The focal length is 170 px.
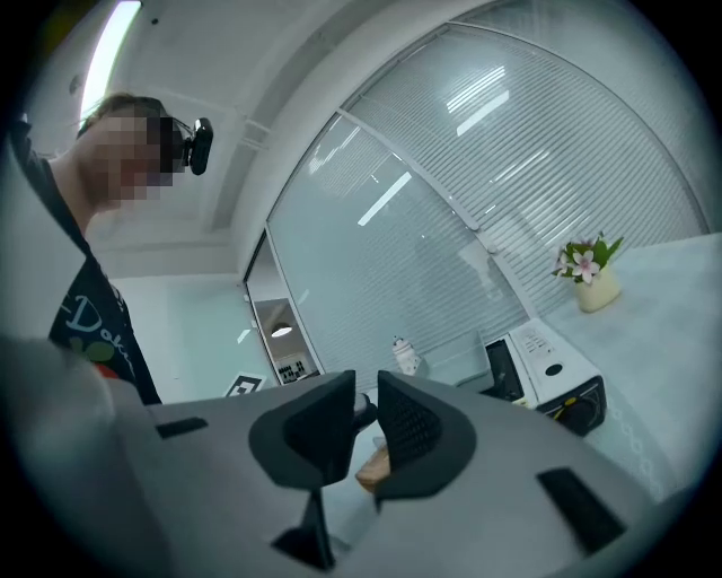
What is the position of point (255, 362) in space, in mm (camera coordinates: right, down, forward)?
(-1112, 768, 1491)

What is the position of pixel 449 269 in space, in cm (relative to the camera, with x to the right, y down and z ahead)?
(31.8, -7.0, 59.3)

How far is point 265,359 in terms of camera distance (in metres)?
1.58

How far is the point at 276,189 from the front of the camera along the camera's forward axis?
1269 millimetres

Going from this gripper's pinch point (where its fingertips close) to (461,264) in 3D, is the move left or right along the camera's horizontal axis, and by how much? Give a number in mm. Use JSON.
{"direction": "right", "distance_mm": 361}

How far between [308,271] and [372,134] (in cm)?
88.3

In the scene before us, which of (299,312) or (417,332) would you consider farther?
(299,312)

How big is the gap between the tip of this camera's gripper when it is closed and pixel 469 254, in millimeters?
608

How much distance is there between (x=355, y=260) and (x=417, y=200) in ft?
1.31

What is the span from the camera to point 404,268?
0.70 m

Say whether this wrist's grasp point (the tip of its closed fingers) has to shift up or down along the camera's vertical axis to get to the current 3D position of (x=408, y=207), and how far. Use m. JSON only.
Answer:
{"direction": "up", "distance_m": 0.392}

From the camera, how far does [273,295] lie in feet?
7.36

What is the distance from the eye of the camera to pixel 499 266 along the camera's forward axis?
0.48m

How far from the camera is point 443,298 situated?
612 millimetres

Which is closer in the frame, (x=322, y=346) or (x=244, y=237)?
(x=322, y=346)

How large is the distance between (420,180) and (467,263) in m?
0.39

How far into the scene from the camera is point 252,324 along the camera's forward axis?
5.514 ft

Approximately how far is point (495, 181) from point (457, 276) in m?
0.38

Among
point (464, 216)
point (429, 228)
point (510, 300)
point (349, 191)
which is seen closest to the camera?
point (510, 300)

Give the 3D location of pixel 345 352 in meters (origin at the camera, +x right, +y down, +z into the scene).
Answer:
(-0.103, 0.365, 0.921)

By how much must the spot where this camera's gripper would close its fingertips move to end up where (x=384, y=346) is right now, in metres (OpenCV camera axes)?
(0.101, 0.221, 0.670)

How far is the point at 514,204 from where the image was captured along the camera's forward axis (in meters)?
0.43

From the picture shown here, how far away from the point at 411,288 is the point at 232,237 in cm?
257.2

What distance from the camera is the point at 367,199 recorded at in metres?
0.78

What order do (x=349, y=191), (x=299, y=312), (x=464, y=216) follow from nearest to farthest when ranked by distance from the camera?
(x=464, y=216), (x=349, y=191), (x=299, y=312)

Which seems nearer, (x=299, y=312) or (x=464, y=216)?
(x=464, y=216)

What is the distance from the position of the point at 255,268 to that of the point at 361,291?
1.63 meters
